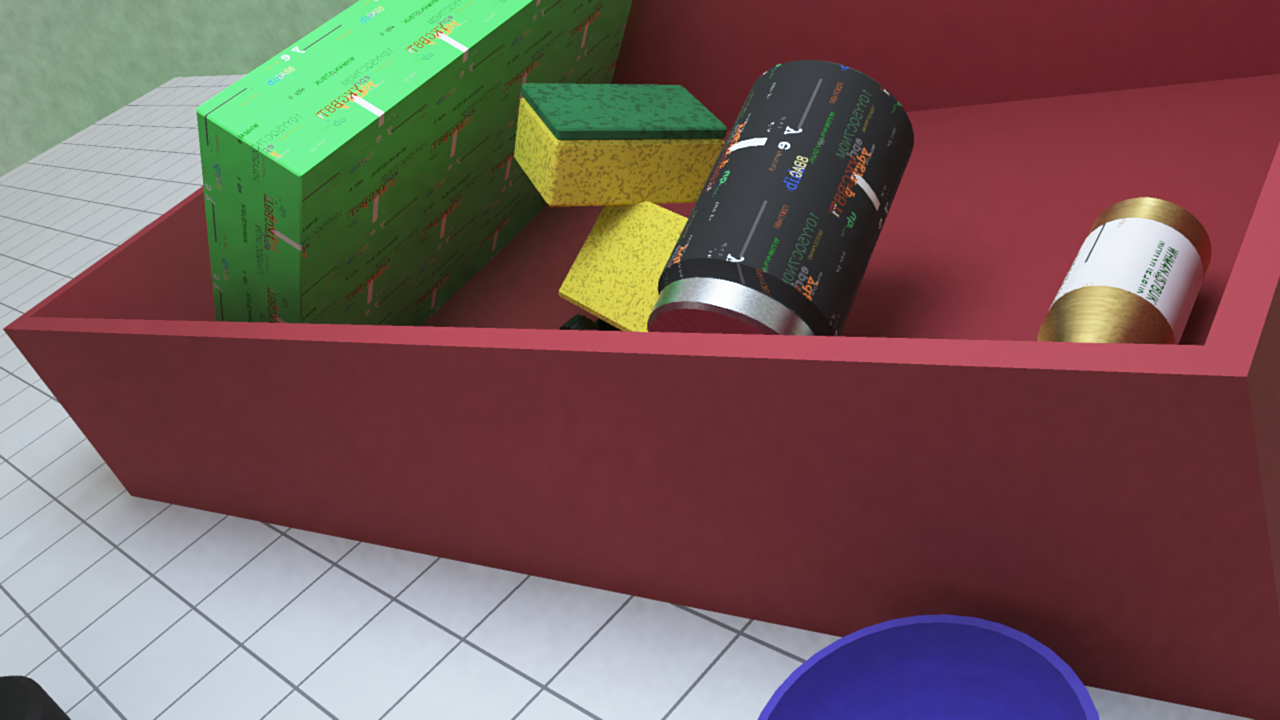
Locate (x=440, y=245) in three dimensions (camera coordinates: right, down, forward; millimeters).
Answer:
(-114, -65, 688)

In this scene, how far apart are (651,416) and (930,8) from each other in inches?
15.55

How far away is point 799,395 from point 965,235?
0.28 metres

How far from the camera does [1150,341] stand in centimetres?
42.0

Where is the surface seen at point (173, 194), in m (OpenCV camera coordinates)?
(-0.473, -0.168, 1.220)

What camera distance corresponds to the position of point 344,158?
53.3cm

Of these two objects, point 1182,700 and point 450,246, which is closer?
point 1182,700

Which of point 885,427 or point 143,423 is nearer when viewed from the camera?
point 885,427

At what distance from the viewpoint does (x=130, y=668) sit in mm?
551

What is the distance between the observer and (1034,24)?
25.62 inches

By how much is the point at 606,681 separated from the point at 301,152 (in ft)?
0.85

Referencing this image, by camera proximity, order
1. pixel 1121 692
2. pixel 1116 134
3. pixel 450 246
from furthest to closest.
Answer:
pixel 450 246 → pixel 1116 134 → pixel 1121 692

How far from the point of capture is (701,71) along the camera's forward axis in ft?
2.58

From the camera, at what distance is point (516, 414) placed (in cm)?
42.7

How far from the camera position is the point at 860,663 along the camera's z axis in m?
0.36

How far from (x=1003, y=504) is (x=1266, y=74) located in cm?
39.5

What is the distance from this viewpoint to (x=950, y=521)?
0.34 m
